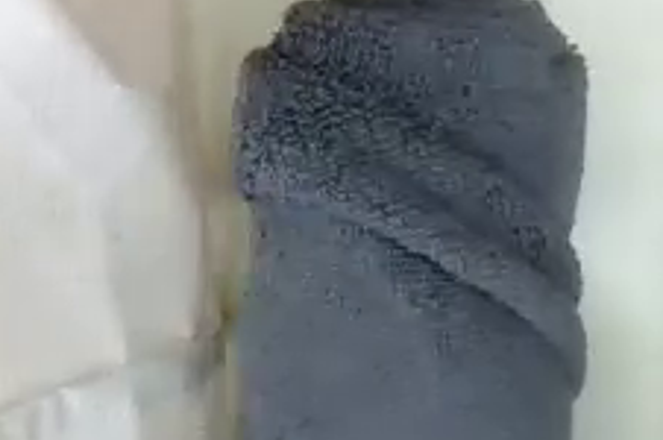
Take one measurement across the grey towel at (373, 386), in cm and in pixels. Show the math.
Real size ≈ 7.0 cm
Edge pixels: (242, 380), (576, 397)
Size in the image = sqrt((576 - 242)^2 + (397 - 380)^2) = 334 px
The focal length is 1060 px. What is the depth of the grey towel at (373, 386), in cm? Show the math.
Depth = focal length * real size / size in the image = 1060 * 7.0 / 334 = 22.2 cm
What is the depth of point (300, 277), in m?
0.207
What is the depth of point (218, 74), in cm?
27.7
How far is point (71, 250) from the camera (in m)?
0.232
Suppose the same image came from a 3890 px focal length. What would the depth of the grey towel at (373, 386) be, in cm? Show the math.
Depth = focal length * real size / size in the image = 3890 * 7.0 / 334 = 81.5 cm
